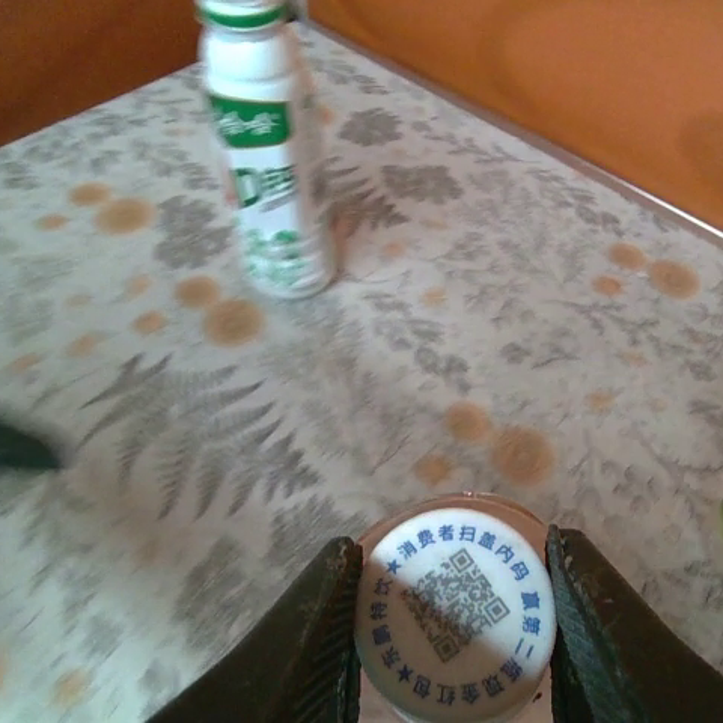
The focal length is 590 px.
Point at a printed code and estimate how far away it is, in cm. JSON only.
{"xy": [455, 603], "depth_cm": 8.1}
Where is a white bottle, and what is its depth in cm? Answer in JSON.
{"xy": [258, 82], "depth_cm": 29.1}
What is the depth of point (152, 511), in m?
0.324
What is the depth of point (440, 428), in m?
0.366
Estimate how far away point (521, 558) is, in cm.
8.2
